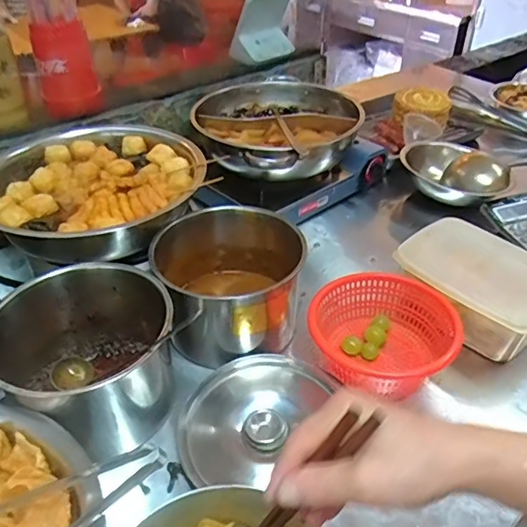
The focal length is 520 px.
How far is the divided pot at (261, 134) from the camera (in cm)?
92.8
